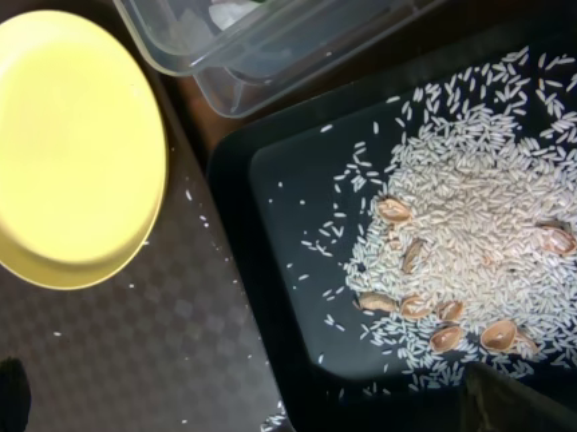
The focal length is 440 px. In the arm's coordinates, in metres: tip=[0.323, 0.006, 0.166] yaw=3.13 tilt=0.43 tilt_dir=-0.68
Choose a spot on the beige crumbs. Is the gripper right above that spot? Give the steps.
Beige crumbs: at (482, 228)
Where the gripper would land: (338, 252)
Offset right in the image ~ 0.074 m
Offset up in the image ~ 0.019 m
Image right, in the arm's axes = (cos(yaw), sin(yaw)) = (cos(3.13), sin(3.13)) = (-1.000, 0.012)
Image up, in the arm's axes = (-sin(yaw), cos(yaw)) = (-0.012, -1.000)
Move = offset right * image right + offset up * image up = 0.074 * (-1.000, 0.012) + 0.019 * (-0.012, -1.000) = (-0.074, -0.018) m
New position = tip + move = (0.323, 0.006) + (-0.074, -0.018) = (0.249, -0.012) m
Length of the move = sqrt((-0.074)**2 + (-0.018)**2) = 0.076 m
Lined up (within 0.02 m)? 0.076 >= 0.02, so no
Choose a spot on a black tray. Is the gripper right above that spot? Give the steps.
Black tray: at (375, 401)
Where the gripper would land: (338, 252)
Offset right in the image ~ 0.027 m
Offset up in the image ~ -0.091 m
Image right, in the arm's axes = (cos(yaw), sin(yaw)) = (cos(3.13), sin(3.13)) = (-1.000, 0.012)
Image up, in the arm's axes = (-sin(yaw), cos(yaw)) = (-0.012, -1.000)
Move = offset right * image right + offset up * image up = 0.027 * (-1.000, 0.012) + (-0.091) * (-0.012, -1.000) = (-0.026, 0.091) m
New position = tip + move = (0.323, 0.006) + (-0.026, 0.091) = (0.297, 0.097) m
Length of the move = sqrt((-0.026)**2 + 0.091**2) = 0.095 m
Lined up (within 0.02 m)? 0.095 >= 0.02, so no
